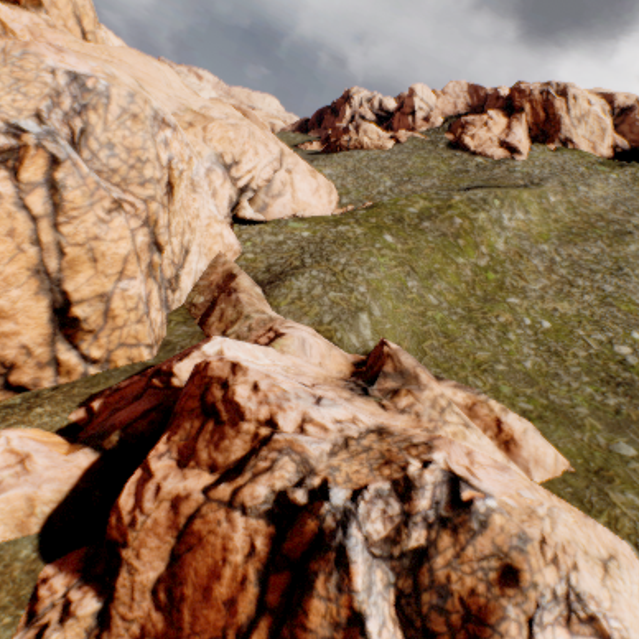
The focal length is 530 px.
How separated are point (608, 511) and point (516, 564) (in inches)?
521

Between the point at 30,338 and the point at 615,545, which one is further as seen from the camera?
the point at 30,338

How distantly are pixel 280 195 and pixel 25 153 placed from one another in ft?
91.5

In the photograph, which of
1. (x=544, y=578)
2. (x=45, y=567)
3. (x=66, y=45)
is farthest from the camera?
(x=66, y=45)

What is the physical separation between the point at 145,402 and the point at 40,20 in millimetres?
35401

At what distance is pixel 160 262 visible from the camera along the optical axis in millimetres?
29801

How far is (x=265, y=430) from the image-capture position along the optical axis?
1716 centimetres

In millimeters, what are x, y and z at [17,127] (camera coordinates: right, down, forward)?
(-12479, -8039, 21945)

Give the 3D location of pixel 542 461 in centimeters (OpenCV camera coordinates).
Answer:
(1080, 676, 2548)

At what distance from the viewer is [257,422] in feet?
58.7

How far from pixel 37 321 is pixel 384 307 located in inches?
832

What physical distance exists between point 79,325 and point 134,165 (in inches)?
332

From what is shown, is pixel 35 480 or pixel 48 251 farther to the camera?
pixel 48 251

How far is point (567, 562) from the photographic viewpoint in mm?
13606

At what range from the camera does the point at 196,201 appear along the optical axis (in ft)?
118

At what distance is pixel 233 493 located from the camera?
15.8 m

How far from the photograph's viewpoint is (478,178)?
2846 inches

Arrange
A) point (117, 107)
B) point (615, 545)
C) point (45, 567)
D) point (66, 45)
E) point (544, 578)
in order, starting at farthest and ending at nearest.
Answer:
point (66, 45) → point (117, 107) → point (45, 567) → point (615, 545) → point (544, 578)

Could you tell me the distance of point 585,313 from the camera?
1704 inches

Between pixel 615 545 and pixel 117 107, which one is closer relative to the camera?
pixel 615 545

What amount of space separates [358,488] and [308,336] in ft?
50.1

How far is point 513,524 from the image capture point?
13.9 metres

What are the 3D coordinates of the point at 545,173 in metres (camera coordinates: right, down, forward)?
(32.57, -20.99, 72.32)
